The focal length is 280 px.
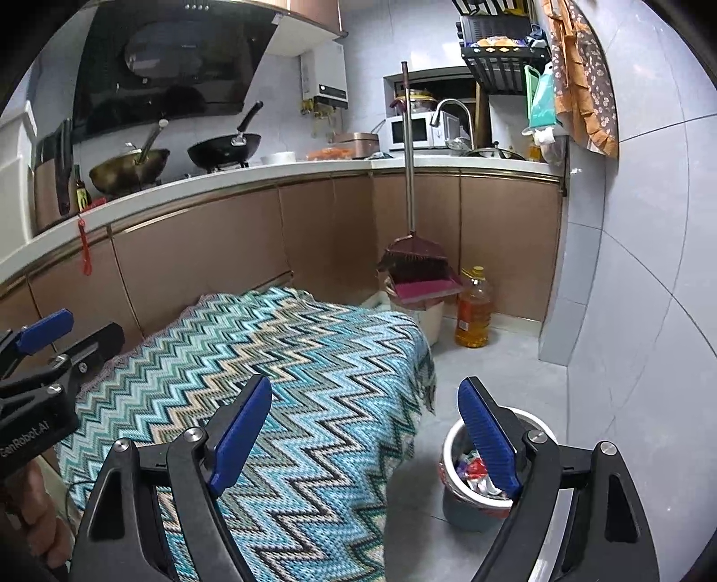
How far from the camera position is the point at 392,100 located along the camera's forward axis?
1578 millimetres

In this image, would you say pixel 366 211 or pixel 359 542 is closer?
pixel 359 542

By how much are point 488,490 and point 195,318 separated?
2.534ft

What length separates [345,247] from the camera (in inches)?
48.52

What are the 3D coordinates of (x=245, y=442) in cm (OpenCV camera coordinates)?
(-4.2, 4.8, 8.2)

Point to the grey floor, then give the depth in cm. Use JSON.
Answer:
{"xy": [492, 359], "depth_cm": 107.7}

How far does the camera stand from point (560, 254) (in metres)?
0.89

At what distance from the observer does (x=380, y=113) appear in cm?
159.5

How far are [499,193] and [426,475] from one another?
3.554 feet

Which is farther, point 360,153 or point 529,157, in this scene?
point 360,153

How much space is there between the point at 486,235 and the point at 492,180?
0.818ft

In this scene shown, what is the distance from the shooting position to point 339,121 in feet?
5.66

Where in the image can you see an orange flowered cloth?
(582, 81)

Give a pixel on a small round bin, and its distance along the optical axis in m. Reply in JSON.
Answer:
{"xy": [448, 442], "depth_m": 0.478}

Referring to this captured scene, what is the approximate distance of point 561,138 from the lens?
627mm

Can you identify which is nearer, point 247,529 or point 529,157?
point 247,529

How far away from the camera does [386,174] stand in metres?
1.25

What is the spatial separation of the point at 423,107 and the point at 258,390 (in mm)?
1979

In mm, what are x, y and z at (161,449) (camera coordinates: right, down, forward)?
(-66, 46, 62)

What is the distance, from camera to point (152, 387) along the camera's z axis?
364 mm
